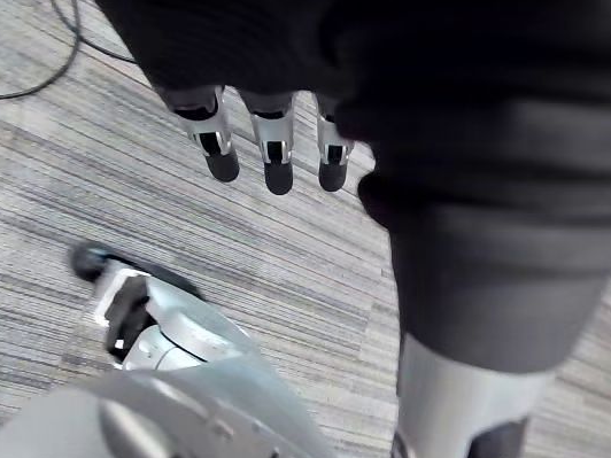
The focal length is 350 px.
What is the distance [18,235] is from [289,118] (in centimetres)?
51.1

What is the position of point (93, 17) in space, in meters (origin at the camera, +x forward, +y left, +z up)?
(0.557, 0.326, 0.325)

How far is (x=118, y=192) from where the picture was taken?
1.774ft

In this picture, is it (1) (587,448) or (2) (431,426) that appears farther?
(1) (587,448)

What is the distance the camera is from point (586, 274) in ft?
0.149

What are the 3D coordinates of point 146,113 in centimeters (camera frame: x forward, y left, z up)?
(57.1, 25.4, 18.4)

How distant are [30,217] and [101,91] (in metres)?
0.215

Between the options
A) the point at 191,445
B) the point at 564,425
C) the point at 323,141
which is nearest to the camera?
the point at 191,445

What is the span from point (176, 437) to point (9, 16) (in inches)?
26.88

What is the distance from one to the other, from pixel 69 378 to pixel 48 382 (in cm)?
2.4

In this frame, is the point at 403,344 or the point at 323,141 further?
the point at 323,141

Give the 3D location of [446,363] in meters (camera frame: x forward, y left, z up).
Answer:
(0.058, -0.025, -0.023)

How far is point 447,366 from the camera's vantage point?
58 mm

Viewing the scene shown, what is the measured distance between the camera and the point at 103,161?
0.539 metres

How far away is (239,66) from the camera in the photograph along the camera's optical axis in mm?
71

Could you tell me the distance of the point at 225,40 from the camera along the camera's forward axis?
0.065 m

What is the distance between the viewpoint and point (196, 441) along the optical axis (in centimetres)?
8.7

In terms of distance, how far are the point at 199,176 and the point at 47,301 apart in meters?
0.278

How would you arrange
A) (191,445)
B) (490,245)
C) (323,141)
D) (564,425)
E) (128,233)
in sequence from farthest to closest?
(564,425), (128,233), (323,141), (191,445), (490,245)

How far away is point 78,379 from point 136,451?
0.519m

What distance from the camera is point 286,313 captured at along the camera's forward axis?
610 millimetres

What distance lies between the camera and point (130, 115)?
56.1 centimetres
